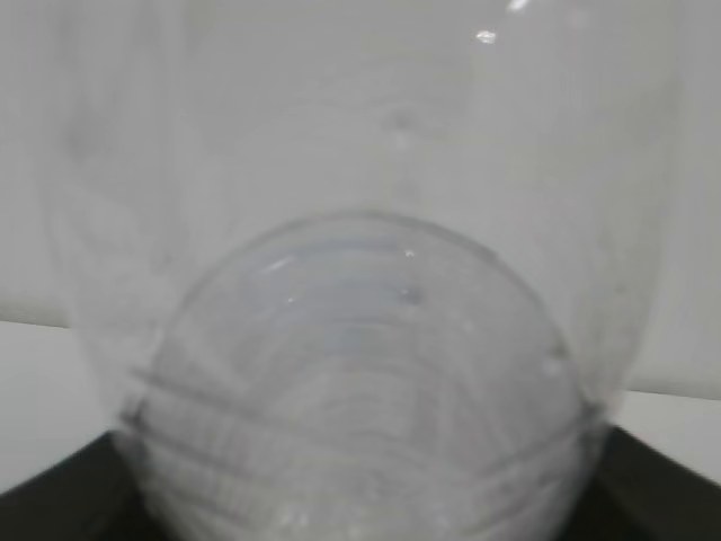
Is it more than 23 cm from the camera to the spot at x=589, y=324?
Yes

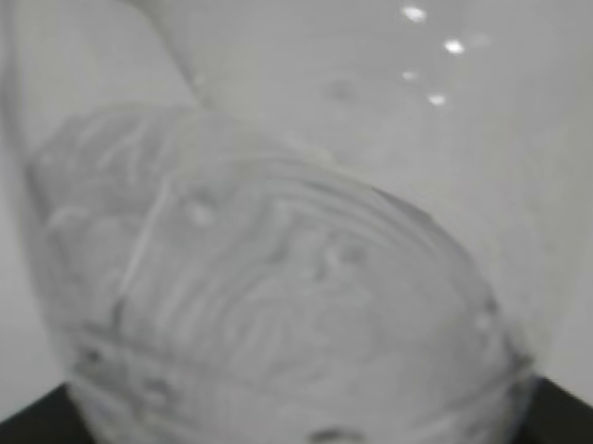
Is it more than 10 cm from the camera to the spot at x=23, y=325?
Yes

